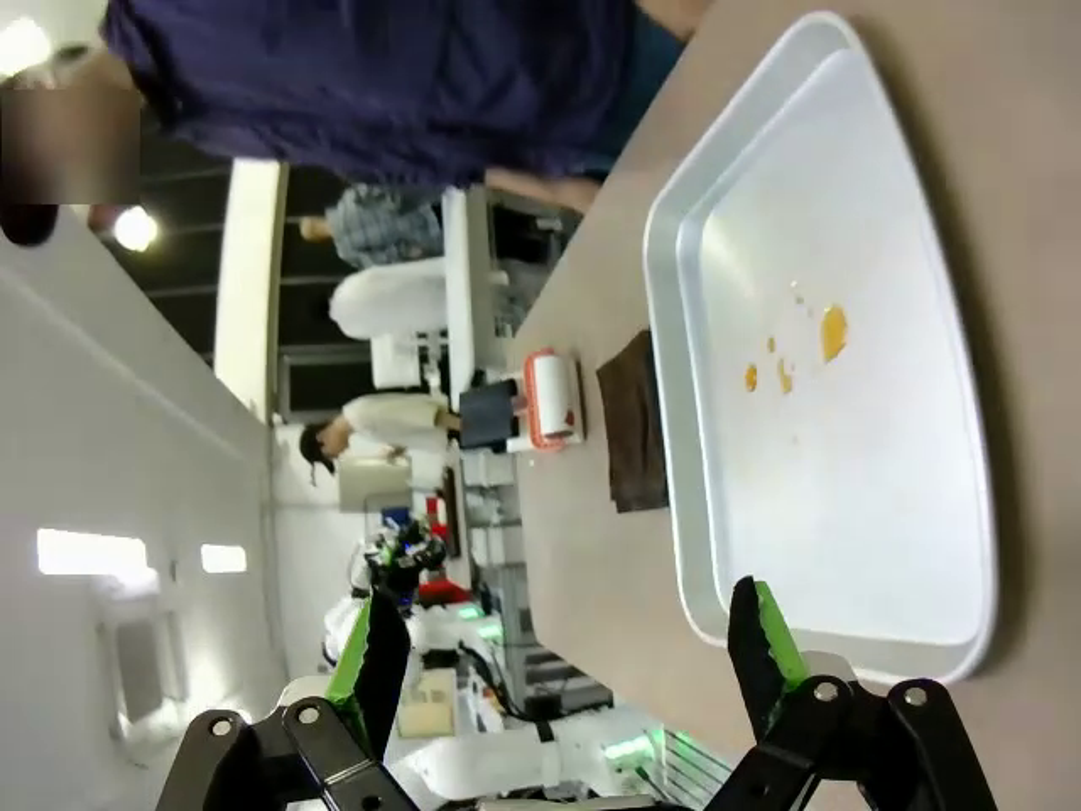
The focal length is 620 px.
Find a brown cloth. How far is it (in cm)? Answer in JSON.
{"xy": [635, 473], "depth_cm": 61.5}
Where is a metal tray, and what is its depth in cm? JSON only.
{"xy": [838, 489], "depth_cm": 32.9}
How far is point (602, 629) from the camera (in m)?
0.773
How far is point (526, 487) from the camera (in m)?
1.199
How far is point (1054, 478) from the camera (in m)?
0.185
